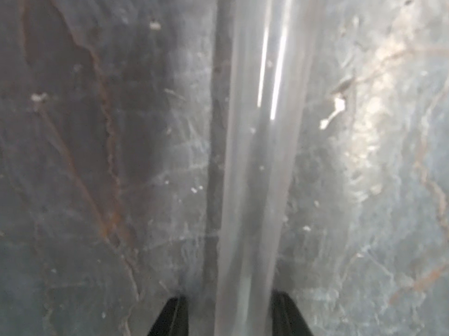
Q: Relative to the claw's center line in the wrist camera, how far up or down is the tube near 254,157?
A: up 2.0 inches
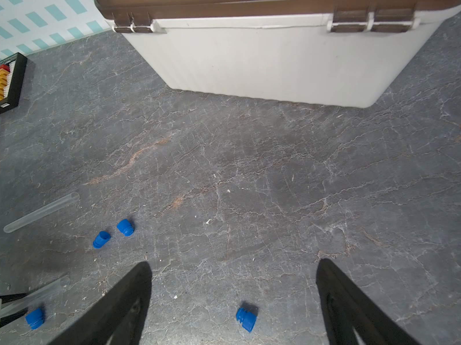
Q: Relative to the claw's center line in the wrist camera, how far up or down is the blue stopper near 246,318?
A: down 5.6 inches
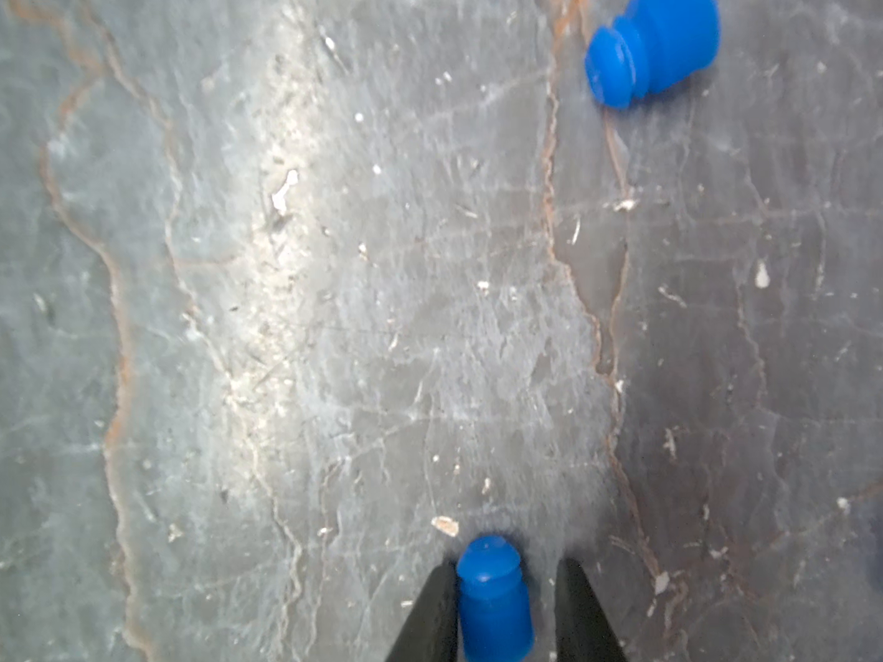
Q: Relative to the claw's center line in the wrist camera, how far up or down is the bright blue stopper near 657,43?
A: up 4.0 inches
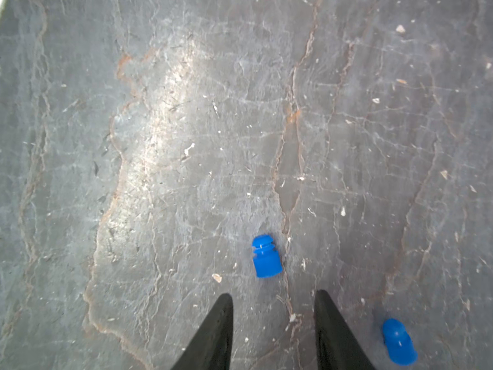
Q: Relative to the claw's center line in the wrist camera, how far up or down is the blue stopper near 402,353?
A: down 2.3 inches
